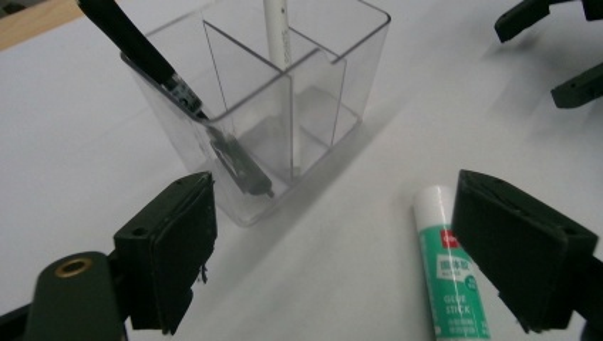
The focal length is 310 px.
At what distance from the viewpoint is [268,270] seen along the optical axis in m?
0.181

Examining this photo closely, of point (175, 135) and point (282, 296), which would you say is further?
point (282, 296)

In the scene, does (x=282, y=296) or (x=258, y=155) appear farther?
(x=282, y=296)

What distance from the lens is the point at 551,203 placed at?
209 mm

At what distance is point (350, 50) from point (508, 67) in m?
0.213

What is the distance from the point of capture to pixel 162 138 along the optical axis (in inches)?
9.11

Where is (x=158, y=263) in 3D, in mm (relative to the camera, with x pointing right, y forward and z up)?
(-30, 64, -19)

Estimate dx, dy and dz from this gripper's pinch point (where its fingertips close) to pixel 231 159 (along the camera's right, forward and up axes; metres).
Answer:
(-0.040, 0.020, 0.012)

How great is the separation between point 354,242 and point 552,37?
30.4 centimetres

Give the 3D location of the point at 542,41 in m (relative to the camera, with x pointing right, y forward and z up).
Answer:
(0.239, 0.303, 0.128)

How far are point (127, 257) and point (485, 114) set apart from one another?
273 mm

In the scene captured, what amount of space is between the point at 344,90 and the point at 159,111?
3.90 inches

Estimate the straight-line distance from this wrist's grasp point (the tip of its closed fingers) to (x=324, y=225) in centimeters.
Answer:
8.8

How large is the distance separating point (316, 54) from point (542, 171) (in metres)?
0.199

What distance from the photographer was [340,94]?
177mm

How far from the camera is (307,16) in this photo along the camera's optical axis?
209mm

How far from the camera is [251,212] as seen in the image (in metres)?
0.191

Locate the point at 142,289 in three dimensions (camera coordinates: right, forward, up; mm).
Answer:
(-33, 64, -25)

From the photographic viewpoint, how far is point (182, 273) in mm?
73

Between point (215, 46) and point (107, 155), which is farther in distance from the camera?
point (107, 155)

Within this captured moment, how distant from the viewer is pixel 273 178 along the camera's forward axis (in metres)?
0.180

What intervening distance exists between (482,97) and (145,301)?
11.31 inches

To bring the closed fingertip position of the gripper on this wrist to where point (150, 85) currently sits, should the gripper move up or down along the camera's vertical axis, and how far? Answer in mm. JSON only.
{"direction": "up", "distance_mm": 43}

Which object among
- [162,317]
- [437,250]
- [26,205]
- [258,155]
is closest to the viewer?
[162,317]

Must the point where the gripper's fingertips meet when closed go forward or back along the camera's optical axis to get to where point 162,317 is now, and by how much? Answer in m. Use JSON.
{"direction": "back", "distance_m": 0.048}

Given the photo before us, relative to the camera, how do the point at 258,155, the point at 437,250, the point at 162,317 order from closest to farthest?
the point at 162,317
the point at 258,155
the point at 437,250

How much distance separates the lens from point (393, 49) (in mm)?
294
